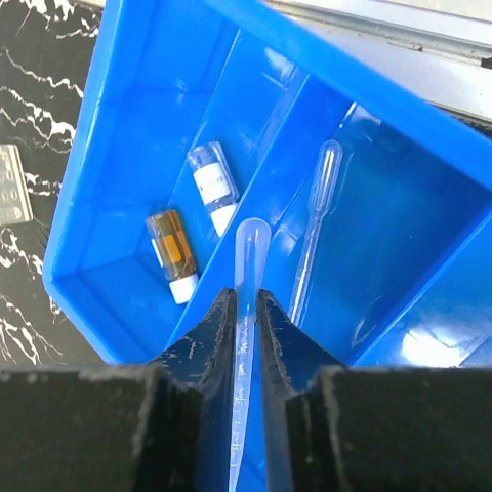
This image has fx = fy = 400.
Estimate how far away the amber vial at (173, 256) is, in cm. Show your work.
Real size ~ 2.2 cm
Endpoints: (160, 262), (191, 250)
Size in the image = sqrt((191 - 160)**2 + (262 - 250)**2) = 33 px
Depth = focal length * real size / size in the image = 400 * 2.2 / 33 = 26.7 cm
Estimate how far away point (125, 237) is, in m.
0.278
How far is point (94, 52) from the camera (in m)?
0.183
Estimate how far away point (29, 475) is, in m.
0.029
